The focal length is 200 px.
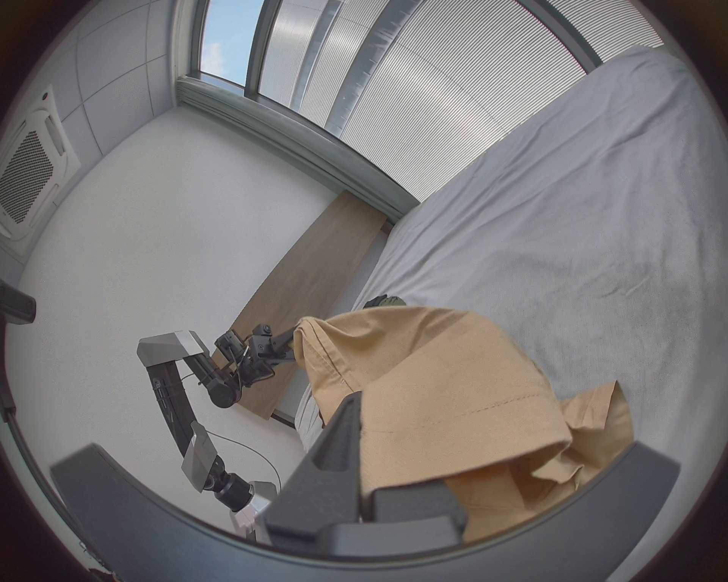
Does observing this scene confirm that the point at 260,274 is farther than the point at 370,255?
No

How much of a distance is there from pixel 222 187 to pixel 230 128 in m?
0.734

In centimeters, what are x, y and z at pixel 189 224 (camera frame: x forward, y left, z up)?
(89.8, 104.1, 39.5)

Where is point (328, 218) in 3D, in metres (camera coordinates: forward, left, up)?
(1.259, 0.233, 0.485)

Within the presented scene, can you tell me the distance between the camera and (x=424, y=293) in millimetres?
543

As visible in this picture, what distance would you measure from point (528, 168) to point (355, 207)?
1.141 metres

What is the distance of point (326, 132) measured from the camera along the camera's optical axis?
118.2 centimetres

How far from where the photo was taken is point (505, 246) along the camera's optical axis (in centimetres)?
35.4

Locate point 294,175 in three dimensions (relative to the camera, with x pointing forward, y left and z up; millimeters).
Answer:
(1328, 528, 883)

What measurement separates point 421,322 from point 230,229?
4.038 feet

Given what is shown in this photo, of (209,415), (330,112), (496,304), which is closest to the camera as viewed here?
(496,304)

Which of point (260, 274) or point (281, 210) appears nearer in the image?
point (260, 274)

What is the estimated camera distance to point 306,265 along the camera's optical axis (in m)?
1.105

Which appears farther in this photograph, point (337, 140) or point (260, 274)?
point (337, 140)

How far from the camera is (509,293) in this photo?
296mm

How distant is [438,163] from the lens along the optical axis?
1.044 m

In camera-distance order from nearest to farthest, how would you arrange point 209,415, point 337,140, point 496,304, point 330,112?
point 496,304 < point 209,415 < point 330,112 < point 337,140

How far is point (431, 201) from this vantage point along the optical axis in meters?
1.056

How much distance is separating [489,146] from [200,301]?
1.776 m

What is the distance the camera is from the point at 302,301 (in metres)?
1.036

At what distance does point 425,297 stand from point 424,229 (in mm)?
440

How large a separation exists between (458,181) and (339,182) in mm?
841

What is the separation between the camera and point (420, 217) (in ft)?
3.436
